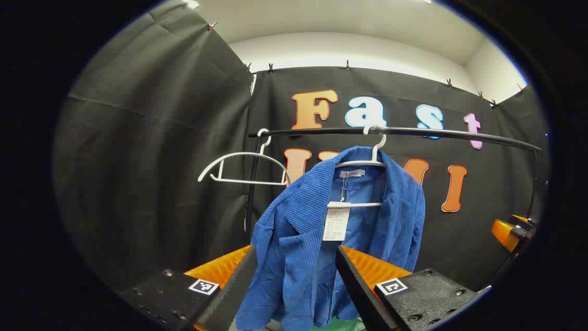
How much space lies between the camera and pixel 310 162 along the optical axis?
91.2 cm

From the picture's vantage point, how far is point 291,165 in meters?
0.948

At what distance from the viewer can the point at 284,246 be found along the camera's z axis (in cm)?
23.6

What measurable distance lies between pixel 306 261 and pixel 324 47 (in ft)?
4.779

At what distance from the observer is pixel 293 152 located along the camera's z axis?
0.949m

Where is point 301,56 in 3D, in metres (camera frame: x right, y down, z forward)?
(0.052, -0.996, 1.068)

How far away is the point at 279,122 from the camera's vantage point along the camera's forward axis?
1.014 m

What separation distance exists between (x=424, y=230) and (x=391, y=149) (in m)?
0.577

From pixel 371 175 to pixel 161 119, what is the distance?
2.256 feet

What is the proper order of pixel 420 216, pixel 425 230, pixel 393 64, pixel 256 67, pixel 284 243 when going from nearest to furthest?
pixel 284 243 → pixel 420 216 → pixel 425 230 → pixel 393 64 → pixel 256 67

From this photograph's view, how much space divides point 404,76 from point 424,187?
0.859 m

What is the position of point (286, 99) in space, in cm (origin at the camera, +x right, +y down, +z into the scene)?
(-5.3, -50.2, 103.0)

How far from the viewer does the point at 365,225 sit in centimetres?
34.0

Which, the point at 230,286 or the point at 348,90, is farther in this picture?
the point at 348,90

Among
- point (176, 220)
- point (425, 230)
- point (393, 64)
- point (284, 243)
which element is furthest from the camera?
point (393, 64)

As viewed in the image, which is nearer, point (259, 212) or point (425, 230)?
point (425, 230)

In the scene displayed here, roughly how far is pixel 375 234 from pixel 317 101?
908 mm

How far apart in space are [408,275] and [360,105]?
100.0 centimetres

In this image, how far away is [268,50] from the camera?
1.089m

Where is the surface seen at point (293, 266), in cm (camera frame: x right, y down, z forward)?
(-0.3, 17.7, 21.5)

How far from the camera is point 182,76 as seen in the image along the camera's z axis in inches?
18.31

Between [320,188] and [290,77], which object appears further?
[290,77]

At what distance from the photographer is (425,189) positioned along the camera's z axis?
692 millimetres
